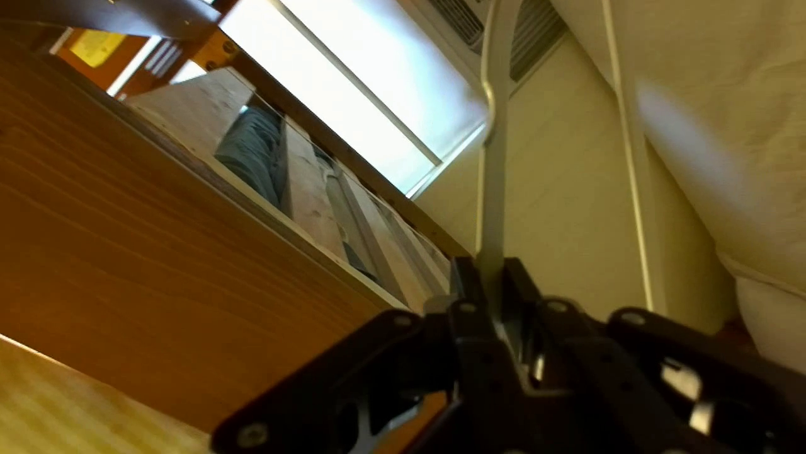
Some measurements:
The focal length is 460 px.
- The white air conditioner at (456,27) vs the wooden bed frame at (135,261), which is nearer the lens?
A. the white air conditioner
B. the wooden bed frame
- B.
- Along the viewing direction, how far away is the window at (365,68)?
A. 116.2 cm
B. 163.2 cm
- A.
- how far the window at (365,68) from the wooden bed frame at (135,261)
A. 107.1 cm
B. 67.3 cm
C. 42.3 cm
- A.
